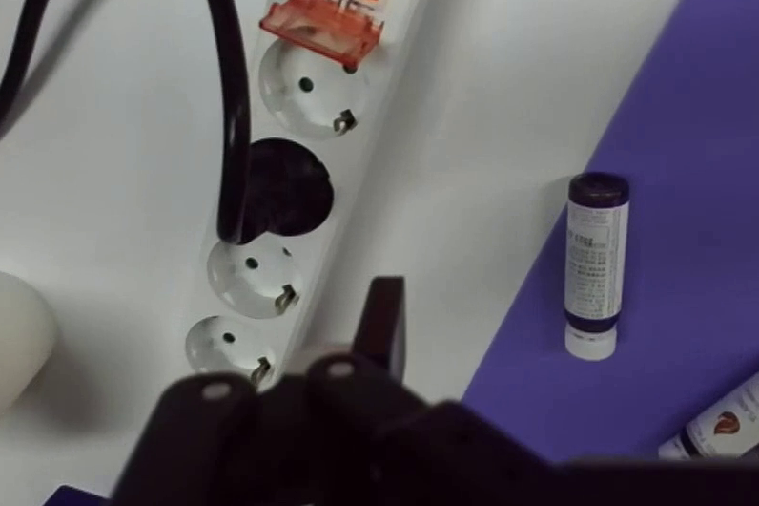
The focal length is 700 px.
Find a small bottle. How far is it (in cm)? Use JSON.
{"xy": [599, 191], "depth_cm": 27.2}
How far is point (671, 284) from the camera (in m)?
0.307
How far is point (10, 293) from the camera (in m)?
0.337
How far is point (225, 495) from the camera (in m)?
0.093
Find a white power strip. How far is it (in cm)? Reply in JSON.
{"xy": [319, 110], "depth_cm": 26.8}
